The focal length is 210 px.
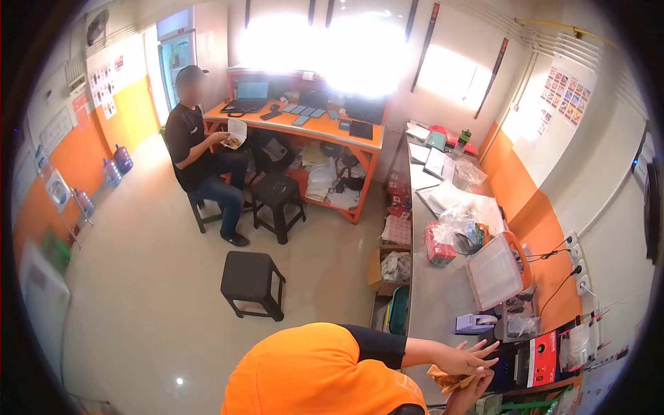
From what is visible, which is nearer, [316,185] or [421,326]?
[421,326]

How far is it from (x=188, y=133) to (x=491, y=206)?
76.17 inches

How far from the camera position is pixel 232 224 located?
1.513 meters

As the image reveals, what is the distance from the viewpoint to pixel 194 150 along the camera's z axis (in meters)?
1.044

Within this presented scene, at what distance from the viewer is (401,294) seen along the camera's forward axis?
1105 millimetres

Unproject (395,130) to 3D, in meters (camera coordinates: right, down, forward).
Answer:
(0.531, -0.737, 1.786)

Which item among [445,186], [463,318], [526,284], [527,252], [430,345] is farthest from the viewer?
[445,186]

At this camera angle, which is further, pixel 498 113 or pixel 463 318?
pixel 498 113

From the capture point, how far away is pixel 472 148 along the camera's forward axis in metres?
1.527

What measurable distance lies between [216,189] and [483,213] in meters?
1.746

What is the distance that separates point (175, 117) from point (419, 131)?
1771 mm

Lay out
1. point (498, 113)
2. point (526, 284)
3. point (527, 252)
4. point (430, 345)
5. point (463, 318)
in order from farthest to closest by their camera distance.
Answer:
point (498, 113) > point (527, 252) > point (463, 318) > point (526, 284) > point (430, 345)

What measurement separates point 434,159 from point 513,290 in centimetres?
101.4

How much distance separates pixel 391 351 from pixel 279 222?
1.350m

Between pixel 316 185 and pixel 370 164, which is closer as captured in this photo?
pixel 370 164

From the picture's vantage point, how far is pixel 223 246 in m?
1.510

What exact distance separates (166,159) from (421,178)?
97.18 inches

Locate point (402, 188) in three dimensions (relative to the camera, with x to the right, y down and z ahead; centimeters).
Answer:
(64.4, -22.3, 201.4)

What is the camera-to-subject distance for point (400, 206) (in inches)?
74.55

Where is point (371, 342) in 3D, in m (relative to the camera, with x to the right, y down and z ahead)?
(0.068, 0.264, 0.361)

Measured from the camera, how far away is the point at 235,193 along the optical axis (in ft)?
4.453

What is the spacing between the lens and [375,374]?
0.218 m

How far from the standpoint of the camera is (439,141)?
1.448 metres
